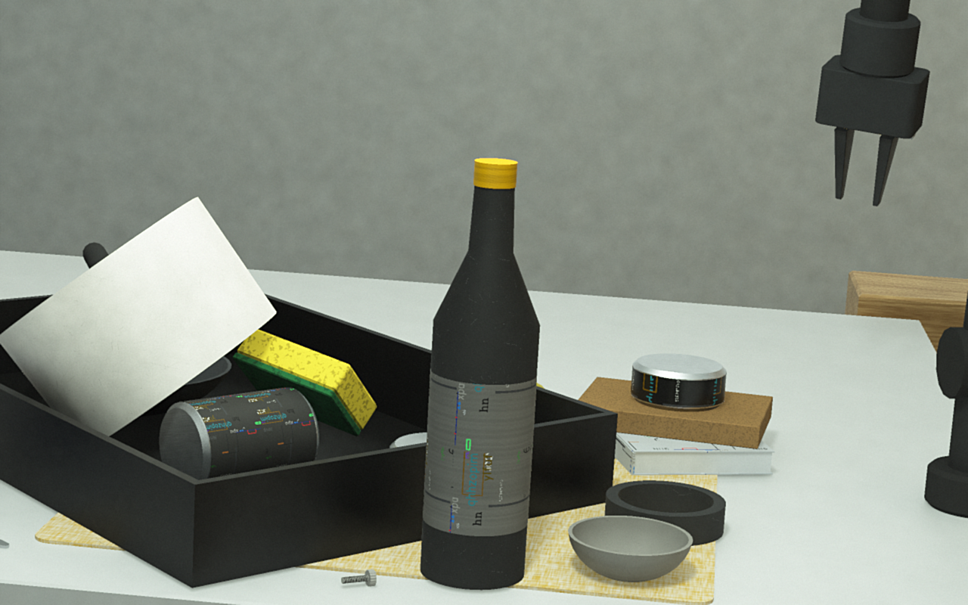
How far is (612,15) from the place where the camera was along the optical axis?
4.918 metres

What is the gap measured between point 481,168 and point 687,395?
0.463 meters

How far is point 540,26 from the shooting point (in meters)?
4.928

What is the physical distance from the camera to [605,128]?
4974 mm

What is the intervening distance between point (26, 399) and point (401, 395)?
0.393 m

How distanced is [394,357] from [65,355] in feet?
1.222

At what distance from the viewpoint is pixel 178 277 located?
1.560 m

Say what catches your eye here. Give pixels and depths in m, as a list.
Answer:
- sponge (308, 377): 1.616 m
- bottle (482, 403): 1.383 m

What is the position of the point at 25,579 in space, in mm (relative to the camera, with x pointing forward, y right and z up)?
(1388, -320, -193)

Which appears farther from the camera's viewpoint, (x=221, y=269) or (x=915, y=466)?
(x=915, y=466)

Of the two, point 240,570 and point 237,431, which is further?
point 237,431

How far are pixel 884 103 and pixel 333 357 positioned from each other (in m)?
0.579

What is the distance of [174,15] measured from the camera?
495.0 centimetres

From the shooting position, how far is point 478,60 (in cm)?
495.0

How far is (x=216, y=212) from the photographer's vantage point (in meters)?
5.047

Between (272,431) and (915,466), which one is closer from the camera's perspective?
(272,431)

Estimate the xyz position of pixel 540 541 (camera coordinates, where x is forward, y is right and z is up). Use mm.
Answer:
(1526, 43, -183)

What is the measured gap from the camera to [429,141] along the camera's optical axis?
499.4 cm
